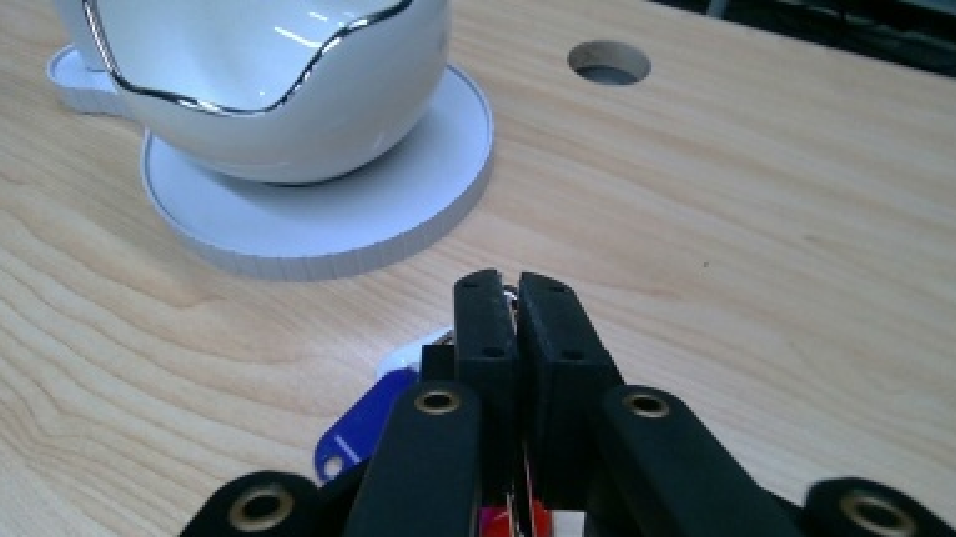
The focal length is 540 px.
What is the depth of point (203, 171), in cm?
24.6
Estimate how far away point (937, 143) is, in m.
0.281
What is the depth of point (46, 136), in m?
0.283
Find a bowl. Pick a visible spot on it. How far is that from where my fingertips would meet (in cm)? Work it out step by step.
Where the fingertips would meet: at (505, 341), depth: about 11.2 cm
Bowl: at (310, 88), depth: about 17.6 cm
Forward = object depth - fingertip depth = 17.6 - 11.2 = 6.4 cm
Right of the fingertips: about -5.8 cm
Down from the fingertips: about -7.8 cm
Distance = sqrt(forward^2 + right^2 + down^2) = sqrt(6.4^2 + (-5.8)^2 + (-7.8)^2) = 11.6 cm
